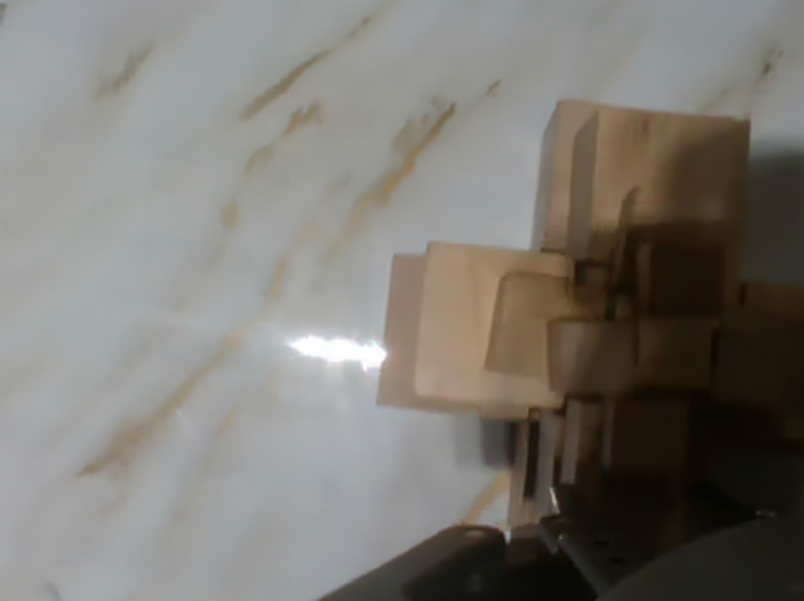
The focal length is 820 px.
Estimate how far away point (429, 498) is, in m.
0.365
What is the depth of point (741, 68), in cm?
37.4
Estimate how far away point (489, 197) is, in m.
0.367
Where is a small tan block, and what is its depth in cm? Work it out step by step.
Position in the image: (587, 346)
Edge pixels: (549, 357), (633, 357)
Size in pixels = 633 - 549 = 84 px
Physical size ≈ 2.2 cm
Depth = focal length * physical size / size in pixels = 820 * 2.2 / 84 = 21.5 cm
